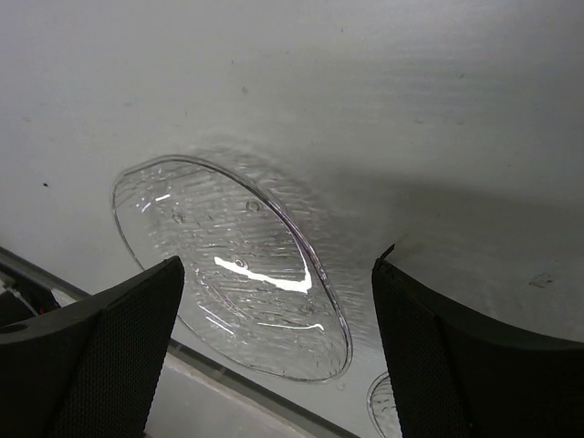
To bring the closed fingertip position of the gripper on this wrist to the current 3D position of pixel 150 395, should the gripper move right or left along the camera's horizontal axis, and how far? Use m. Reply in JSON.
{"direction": "left", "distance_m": 0.040}

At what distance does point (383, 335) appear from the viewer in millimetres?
131

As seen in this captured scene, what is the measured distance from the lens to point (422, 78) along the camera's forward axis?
0.100 metres

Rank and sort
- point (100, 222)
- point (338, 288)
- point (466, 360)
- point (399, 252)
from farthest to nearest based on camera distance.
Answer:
1. point (100, 222)
2. point (338, 288)
3. point (399, 252)
4. point (466, 360)

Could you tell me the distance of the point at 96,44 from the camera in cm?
16.3

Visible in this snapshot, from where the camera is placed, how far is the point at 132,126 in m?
0.184

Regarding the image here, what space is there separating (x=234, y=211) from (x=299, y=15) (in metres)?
0.096

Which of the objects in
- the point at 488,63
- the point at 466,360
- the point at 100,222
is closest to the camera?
the point at 466,360

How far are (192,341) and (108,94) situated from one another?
8.57 inches

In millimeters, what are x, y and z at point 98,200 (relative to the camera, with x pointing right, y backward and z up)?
(-139, -254, 17)

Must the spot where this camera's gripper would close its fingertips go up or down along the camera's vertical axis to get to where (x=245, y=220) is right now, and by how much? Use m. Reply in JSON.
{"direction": "up", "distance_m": 0.019}

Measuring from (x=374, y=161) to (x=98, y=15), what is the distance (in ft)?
0.442

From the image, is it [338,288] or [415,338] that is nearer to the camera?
[415,338]

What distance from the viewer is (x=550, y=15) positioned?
0.260ft

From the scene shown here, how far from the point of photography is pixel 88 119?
7.95 inches

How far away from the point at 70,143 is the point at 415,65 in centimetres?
22.0

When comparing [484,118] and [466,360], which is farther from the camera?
[484,118]

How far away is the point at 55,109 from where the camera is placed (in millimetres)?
215

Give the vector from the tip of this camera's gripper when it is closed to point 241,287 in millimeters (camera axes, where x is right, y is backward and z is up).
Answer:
(-25, -68, -22)

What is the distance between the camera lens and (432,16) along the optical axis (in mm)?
91

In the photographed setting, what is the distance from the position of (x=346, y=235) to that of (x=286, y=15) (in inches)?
3.27

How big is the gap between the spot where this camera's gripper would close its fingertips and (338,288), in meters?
0.038

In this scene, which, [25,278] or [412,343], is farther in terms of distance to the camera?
[25,278]

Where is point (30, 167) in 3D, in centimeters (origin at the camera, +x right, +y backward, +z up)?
(-21.2, -28.6, 4.6)

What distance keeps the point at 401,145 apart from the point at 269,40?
0.183 ft

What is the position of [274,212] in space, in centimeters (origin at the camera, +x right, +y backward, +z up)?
(-0.8, -16.4, 0.6)

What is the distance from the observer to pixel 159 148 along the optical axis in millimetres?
182
